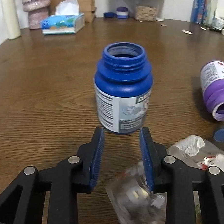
Please tell me the depth of the upright blue jar at pixel (123, 89) as seen from the camera. In inches, please. A rough figure will do. Spell it out.
Five inches.
Width across the upright blue jar at pixel (123, 89), please. In inches, please. A rough figure will do. Spell it out.
Two inches.
What is the length of the upright blue jar at pixel (123, 89) at its widest or tallest, whichever is longer, in inches? A rough figure will do. Spell it out.
Four inches.
Does the tissue box at pixel (63, 23) or the purple jar at pixel (220, 89) sit farther from the camera?
The tissue box.
